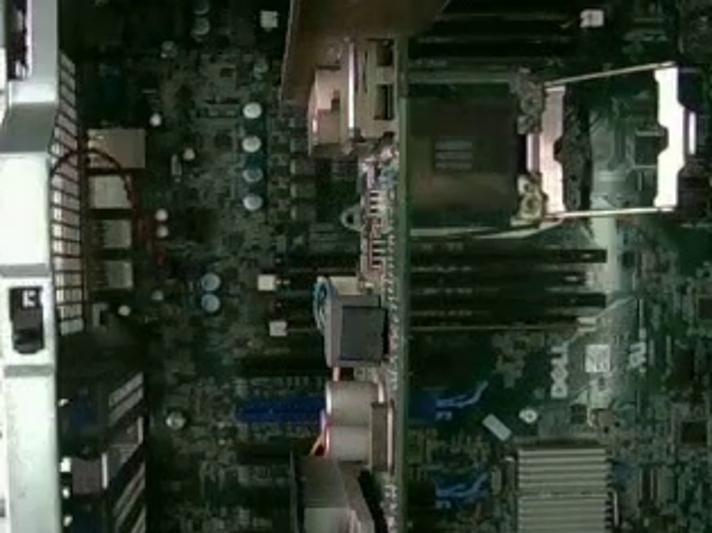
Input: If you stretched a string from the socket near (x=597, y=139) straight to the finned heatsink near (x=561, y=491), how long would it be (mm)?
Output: around 164mm
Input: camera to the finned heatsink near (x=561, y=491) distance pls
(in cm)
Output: around 41.7cm
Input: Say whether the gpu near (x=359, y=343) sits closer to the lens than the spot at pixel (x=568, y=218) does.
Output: yes
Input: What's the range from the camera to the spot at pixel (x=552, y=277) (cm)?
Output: around 42.1cm
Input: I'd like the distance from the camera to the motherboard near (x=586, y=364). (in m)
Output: around 0.424m
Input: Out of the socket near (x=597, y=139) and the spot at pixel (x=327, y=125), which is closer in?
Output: the spot at pixel (x=327, y=125)
